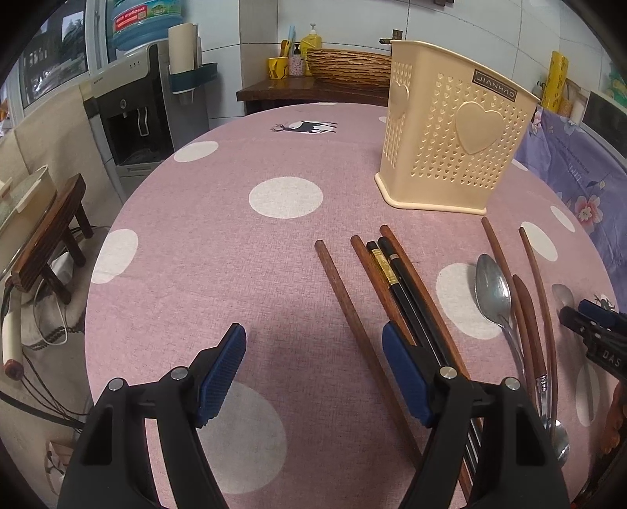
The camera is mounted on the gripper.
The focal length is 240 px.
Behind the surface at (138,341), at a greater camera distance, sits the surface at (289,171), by 12.6 cm.
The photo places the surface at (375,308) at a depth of 14.9 cm.
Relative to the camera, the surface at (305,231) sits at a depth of 19.0 cm.
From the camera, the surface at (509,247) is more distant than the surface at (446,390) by 13.0 cm.
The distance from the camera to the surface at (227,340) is 9.6 cm.
